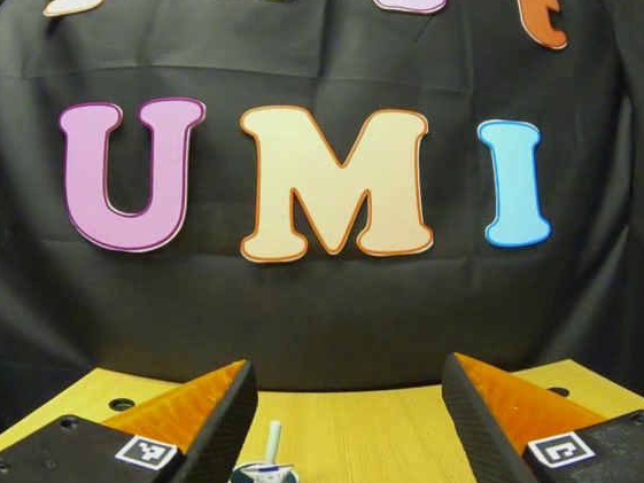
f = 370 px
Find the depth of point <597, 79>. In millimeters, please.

About 682 millimeters

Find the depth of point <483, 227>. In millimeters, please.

About 689 millimeters

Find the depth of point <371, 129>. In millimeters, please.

About 642 millimeters

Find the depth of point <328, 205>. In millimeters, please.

About 646 millimeters

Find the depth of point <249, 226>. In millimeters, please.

About 637 millimeters

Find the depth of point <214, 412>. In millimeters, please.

About 104 millimeters

